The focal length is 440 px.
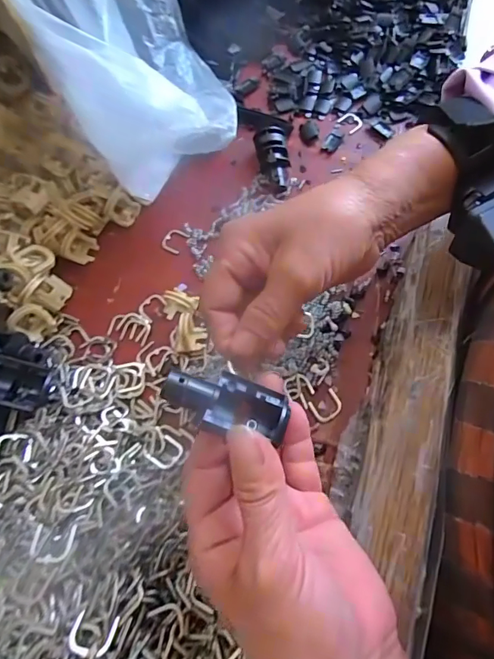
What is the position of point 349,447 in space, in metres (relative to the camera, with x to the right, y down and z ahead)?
(0.066, 0.069, 0.275)

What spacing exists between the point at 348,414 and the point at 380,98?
275mm

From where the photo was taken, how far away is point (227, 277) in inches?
8.34

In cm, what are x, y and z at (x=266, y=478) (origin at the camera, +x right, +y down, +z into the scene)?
(1.0, 5.3, 17.4)

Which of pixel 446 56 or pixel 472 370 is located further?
pixel 446 56

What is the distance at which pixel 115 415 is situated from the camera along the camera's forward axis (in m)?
0.297

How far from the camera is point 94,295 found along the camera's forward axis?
33.4 cm

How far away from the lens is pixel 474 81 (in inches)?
8.12

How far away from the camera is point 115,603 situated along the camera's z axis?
237 mm

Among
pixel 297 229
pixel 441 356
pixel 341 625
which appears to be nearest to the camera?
pixel 341 625

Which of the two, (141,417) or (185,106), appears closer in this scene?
(185,106)

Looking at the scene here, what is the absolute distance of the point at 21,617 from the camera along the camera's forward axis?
0.236m

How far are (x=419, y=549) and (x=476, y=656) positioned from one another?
0.074 metres

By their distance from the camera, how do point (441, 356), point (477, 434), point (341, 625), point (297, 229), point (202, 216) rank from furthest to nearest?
1. point (202, 216)
2. point (441, 356)
3. point (477, 434)
4. point (297, 229)
5. point (341, 625)

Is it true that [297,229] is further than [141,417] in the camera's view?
No

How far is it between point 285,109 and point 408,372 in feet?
0.838

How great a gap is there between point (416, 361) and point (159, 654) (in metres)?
0.202

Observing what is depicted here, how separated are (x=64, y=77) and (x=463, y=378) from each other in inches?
12.11

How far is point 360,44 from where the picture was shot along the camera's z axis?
36.7 centimetres

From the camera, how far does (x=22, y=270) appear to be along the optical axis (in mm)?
298

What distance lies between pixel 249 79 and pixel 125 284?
0.736 ft

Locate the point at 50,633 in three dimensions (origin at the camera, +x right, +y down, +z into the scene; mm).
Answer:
(-84, 131, 231)

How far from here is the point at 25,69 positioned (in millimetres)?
324
